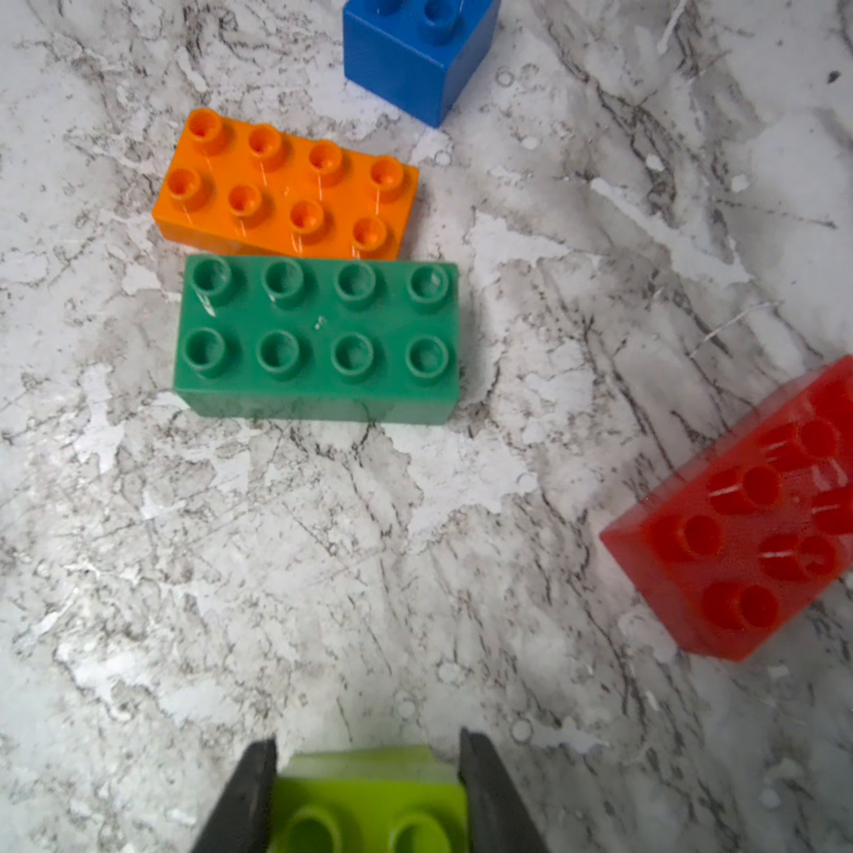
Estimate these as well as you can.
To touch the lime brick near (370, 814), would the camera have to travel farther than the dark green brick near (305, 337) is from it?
no
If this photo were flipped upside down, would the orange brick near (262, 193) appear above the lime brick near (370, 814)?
no
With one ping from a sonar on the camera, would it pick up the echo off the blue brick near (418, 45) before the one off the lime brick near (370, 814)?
no
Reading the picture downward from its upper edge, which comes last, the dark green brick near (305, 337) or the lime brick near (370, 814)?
the lime brick
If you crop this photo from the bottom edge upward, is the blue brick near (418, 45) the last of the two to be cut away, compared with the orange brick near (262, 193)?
yes
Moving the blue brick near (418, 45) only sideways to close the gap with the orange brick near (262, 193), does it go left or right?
left
